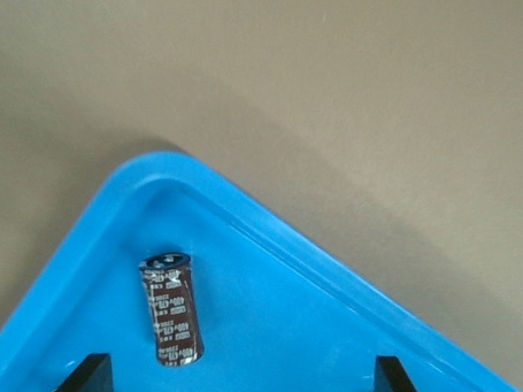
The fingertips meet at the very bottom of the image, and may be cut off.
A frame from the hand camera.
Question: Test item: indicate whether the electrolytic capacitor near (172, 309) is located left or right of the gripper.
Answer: left

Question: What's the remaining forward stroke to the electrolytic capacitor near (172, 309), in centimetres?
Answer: 9.1

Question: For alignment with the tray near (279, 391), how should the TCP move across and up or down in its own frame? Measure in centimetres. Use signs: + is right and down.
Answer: 1.6, 7.2

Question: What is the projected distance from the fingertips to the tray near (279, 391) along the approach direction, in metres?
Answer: 0.132

